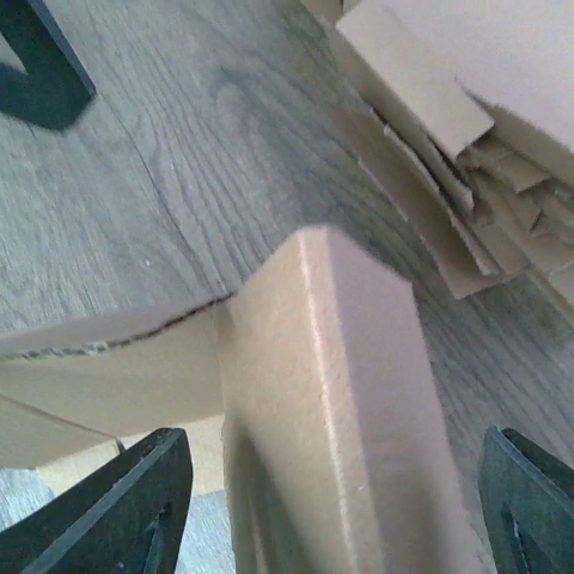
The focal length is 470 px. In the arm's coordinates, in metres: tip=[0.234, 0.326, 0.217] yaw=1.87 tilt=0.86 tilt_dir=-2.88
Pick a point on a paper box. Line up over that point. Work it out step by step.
Paper box: at (301, 370)
Where the gripper would land: (335, 455)
Offset right in the image ≈ -0.007 m
Offset up in the image ≈ 0.014 m
Image right, in the arm's axes = (cos(yaw), sin(yaw)) = (cos(1.87), sin(1.87)) = (-0.295, 0.956)
Image up, in the arm's axes = (-sin(yaw), cos(yaw)) = (-0.956, -0.295)
Move = offset right × image right + offset up × image up = -0.007 × (-0.295, 0.956) + 0.014 × (-0.956, -0.295) = (-0.011, -0.011) m
Goal = tip + move = (0.234, 0.326) + (-0.011, -0.011) = (0.223, 0.315) m
Length of the move = √((-0.011)² + (-0.011)²) = 0.016 m
Lined up before the move (within 0.02 m)? 0.016 < 0.02, so yes
